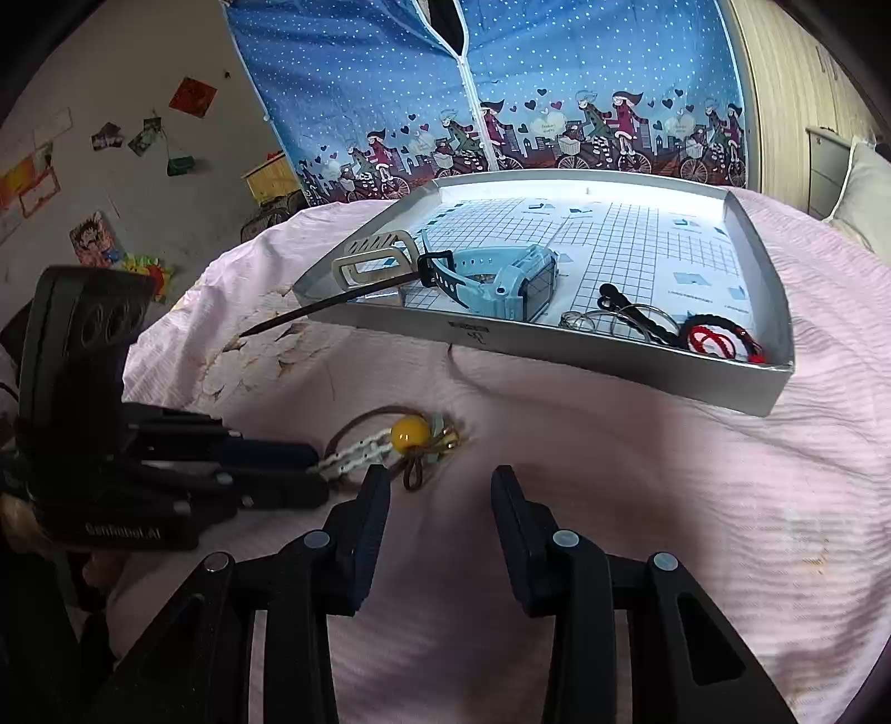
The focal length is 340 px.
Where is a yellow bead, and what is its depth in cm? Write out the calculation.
Position in the image: (410, 431)
Endpoints: (390, 441), (427, 424)
Size in the image = √((427 − 390)² + (441 − 424)²) = 41 px
Actual size ≈ 1.8 cm
Depth = focal length × actual size ÷ size in the image = 340 × 1.8 ÷ 41 = 14.9 cm
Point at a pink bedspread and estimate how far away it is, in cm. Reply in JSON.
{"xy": [623, 443], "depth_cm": 12.4}
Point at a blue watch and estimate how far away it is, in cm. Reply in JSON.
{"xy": [502, 282], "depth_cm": 16.5}
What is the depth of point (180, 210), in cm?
149.4
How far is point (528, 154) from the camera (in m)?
0.748
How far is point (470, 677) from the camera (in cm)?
7.9
